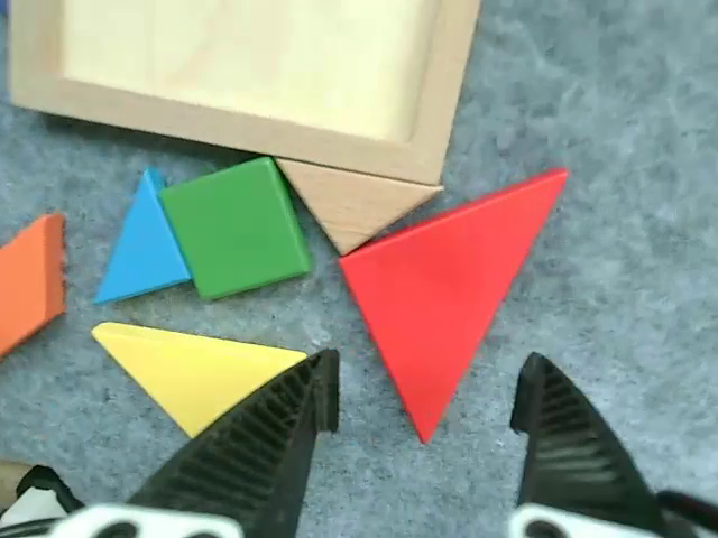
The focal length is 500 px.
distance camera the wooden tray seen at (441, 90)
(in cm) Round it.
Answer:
Around 13 centimetres
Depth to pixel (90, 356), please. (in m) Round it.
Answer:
Around 0.17 metres
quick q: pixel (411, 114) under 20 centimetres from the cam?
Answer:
Yep
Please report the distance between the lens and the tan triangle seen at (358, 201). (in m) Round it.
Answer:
Around 0.14 metres
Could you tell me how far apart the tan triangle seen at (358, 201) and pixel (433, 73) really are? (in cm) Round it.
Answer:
Around 4 centimetres
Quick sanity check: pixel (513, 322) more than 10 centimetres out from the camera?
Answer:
Yep
